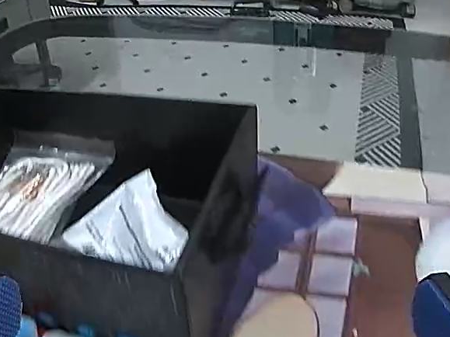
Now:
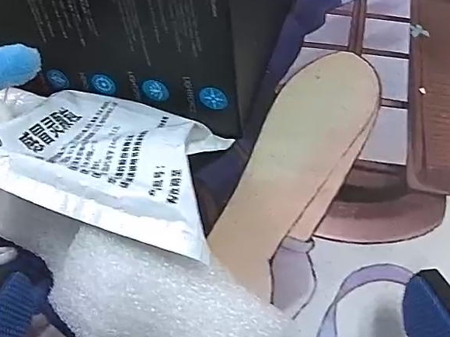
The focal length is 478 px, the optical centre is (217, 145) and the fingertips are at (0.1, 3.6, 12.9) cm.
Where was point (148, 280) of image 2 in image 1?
out of view
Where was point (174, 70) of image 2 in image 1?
[143, 331]
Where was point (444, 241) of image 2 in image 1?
out of view
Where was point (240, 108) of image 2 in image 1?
out of view
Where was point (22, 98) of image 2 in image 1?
out of view
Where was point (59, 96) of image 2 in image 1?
out of view
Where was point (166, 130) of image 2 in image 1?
out of view
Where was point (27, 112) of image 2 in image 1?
out of view
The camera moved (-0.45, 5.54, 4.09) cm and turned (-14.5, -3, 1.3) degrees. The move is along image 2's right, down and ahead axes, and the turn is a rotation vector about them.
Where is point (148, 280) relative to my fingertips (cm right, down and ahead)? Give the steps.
In image 1: out of view, so can't triangulate
Depth by eye ≈ 9.7 cm
Right of the camera = (x - centre x) * depth / focal length = (148 - 217) * 9.7 / 478 = -1.4 cm
Down from the camera = (y - centre y) * depth / focal length = (280 - 145) * 9.7 / 478 = 2.7 cm
From the fingertips = (right, down, depth) - fingertips = (-1.4, 2.7, 9.7) - (0.1, 3.6, 12.9) = (-1.5, -0.9, -3.2) cm
Would closing now pinch that exact spot? maybe
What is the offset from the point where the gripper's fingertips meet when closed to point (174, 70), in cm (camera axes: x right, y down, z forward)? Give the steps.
In image 1: (143, 331)
Lens distortion: too large to triangulate
Depth by eye ≈ 15.7 cm
Right of the camera = (x - centre x) * depth / focal length = (174 - 217) * 15.7 / 478 = -1.4 cm
Down from the camera = (y - centre y) * depth / focal length = (70 - 145) * 15.7 / 478 = -2.5 cm
From the fingertips = (right, down, depth) - fingertips = (-1.4, -2.5, 15.7) - (0.1, 3.6, 12.9) = (-1.5, -6.1, 2.8) cm
Would closing now pinch that exact spot? no
